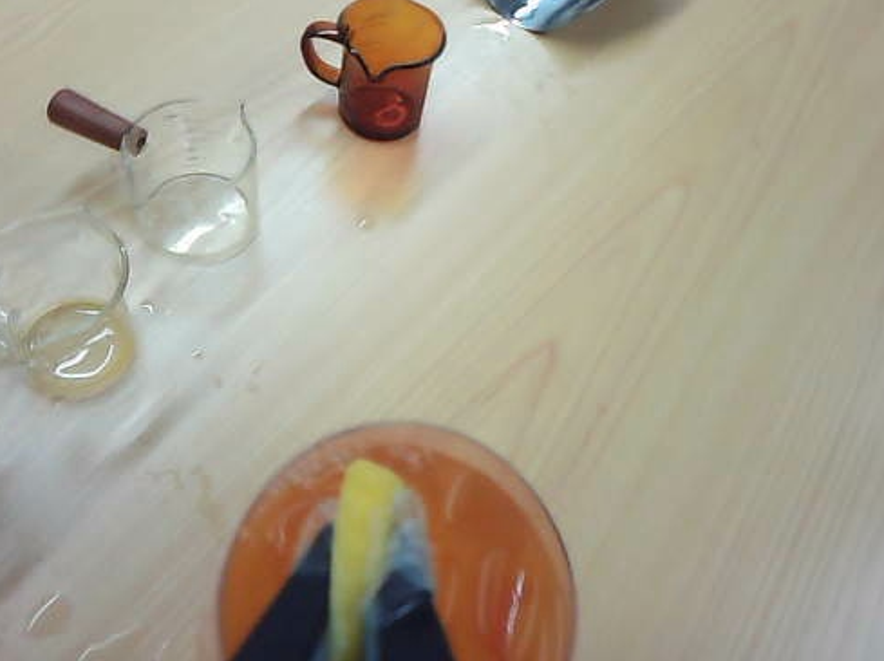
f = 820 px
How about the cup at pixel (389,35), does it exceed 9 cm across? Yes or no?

no

